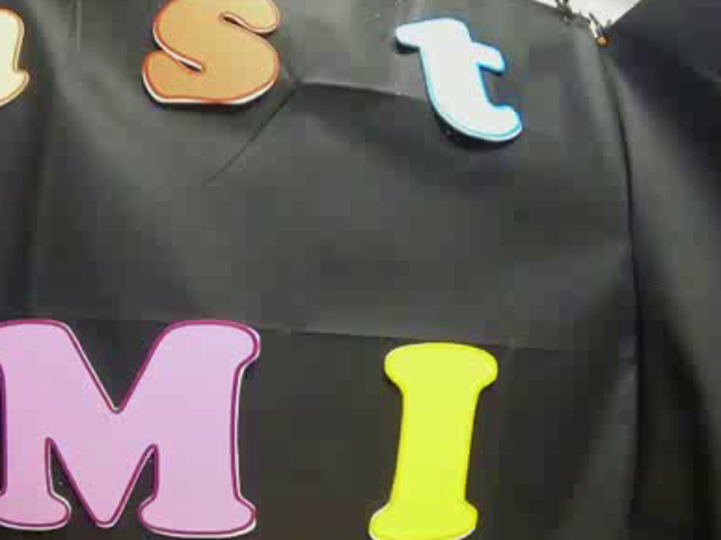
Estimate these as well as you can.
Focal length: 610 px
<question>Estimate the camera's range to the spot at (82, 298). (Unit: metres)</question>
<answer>about 0.720 m</answer>
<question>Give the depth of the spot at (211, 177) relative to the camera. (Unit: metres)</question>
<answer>about 0.807 m</answer>
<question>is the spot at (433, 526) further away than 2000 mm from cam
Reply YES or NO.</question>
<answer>NO</answer>
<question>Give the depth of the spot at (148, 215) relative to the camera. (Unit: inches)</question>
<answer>about 30.0 in</answer>
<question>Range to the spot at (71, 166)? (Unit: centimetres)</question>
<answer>about 75.1 cm</answer>
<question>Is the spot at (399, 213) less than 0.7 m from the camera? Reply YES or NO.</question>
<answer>NO</answer>
